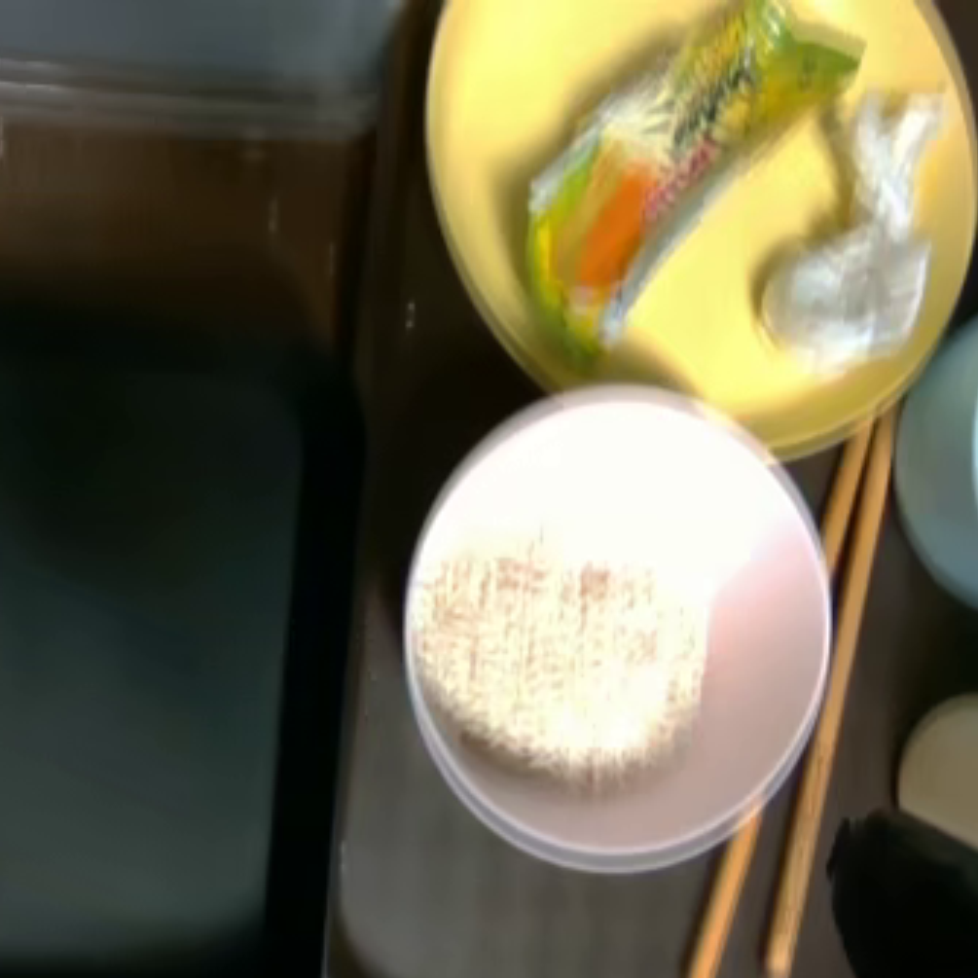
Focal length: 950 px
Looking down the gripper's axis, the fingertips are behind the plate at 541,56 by 0.251 m.
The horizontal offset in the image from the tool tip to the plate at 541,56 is 0.048 m right.
